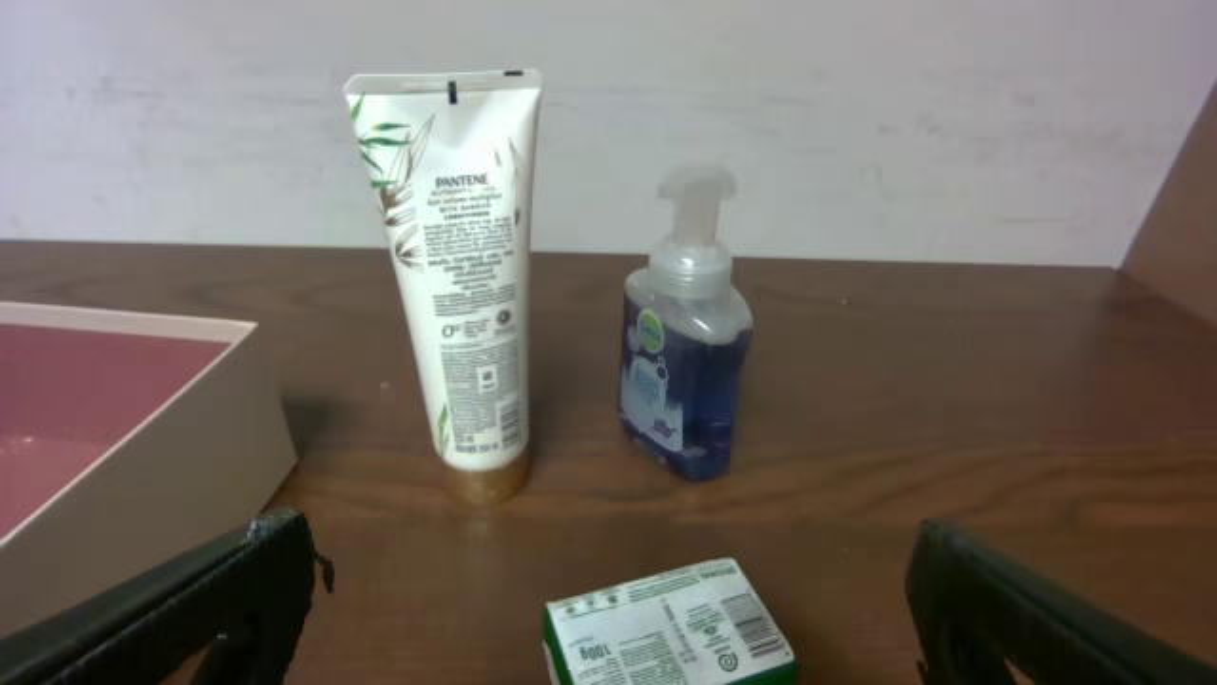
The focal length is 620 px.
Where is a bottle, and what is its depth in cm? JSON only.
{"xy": [687, 330], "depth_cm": 30.5}
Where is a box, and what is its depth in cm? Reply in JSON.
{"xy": [149, 457], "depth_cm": 23.7}
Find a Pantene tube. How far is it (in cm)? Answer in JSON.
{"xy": [445, 124], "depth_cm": 24.3}
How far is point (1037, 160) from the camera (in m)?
0.569
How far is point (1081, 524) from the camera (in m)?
0.330
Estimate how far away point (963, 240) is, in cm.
61.0
